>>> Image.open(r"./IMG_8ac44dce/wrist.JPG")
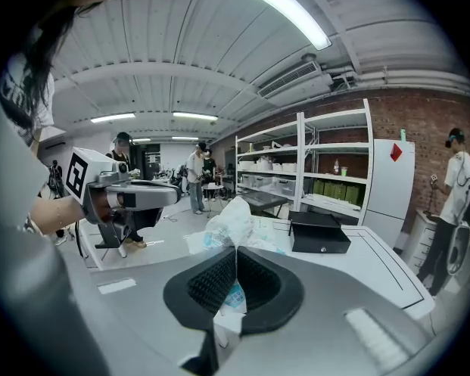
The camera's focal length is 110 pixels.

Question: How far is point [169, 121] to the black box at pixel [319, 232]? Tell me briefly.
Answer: Best guess: 512 cm.

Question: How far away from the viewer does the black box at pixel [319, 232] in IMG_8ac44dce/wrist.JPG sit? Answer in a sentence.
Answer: That's 49 cm.

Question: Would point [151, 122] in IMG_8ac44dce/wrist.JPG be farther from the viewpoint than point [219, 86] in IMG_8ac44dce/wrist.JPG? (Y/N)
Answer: Y

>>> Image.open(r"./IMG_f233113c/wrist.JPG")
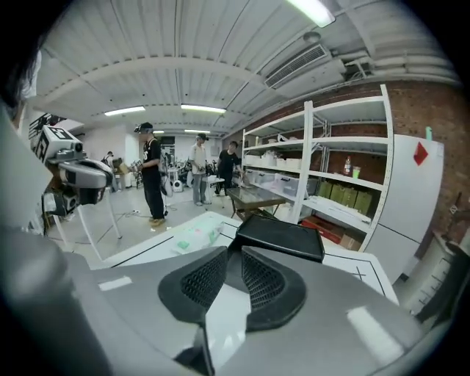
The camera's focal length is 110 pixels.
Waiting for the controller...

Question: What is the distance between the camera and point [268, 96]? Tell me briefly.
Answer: Somewhere near 243 cm.

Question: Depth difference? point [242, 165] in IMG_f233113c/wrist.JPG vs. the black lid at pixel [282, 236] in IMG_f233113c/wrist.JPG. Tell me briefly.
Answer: 292 cm behind.

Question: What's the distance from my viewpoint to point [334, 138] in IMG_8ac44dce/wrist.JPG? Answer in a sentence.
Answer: It's 161 cm away.

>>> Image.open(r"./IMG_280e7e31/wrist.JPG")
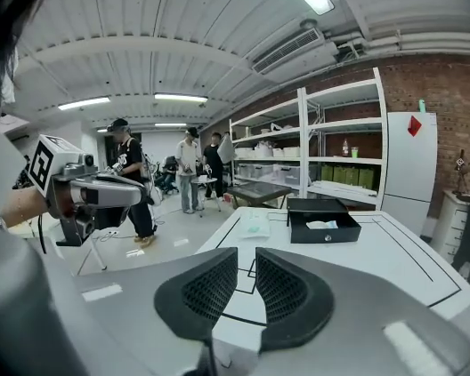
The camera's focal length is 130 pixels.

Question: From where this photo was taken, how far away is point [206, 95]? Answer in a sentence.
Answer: Point [206, 95] sits about 336 cm away.

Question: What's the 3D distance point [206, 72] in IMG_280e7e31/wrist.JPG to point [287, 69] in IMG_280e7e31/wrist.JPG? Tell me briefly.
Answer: Straight line: 169 cm.

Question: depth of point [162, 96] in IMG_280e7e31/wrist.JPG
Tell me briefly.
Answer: Approximately 245 cm.

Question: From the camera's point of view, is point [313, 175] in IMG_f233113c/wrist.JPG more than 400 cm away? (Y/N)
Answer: N

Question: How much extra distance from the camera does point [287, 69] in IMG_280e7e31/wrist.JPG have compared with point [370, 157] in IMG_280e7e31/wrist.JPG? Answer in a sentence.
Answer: It's 38 cm deeper.

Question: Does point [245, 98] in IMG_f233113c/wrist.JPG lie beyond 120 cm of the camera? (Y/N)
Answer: Y

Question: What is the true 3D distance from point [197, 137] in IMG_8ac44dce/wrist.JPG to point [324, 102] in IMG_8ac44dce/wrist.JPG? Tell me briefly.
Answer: Approximately 509 cm.

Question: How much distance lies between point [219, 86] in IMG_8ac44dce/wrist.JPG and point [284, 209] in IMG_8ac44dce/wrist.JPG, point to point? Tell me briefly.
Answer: About 298 cm.

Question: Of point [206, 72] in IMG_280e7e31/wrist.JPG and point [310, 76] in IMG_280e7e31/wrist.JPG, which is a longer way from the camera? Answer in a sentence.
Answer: That's point [206, 72] in IMG_280e7e31/wrist.JPG.

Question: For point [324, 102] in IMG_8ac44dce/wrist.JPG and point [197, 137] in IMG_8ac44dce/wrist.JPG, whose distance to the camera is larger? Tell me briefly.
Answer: Probably point [197, 137] in IMG_8ac44dce/wrist.JPG.

